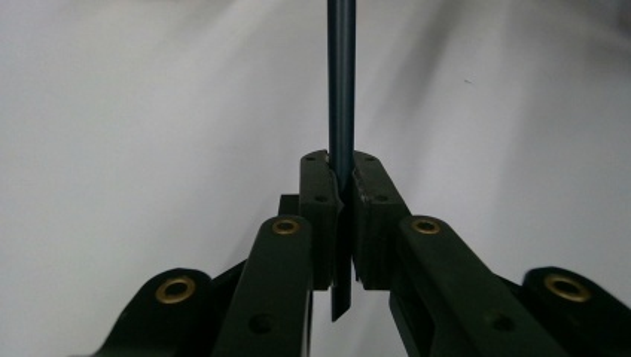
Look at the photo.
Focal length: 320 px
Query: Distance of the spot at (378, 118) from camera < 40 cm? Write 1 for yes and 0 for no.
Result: 1
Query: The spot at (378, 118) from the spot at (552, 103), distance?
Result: 108 mm
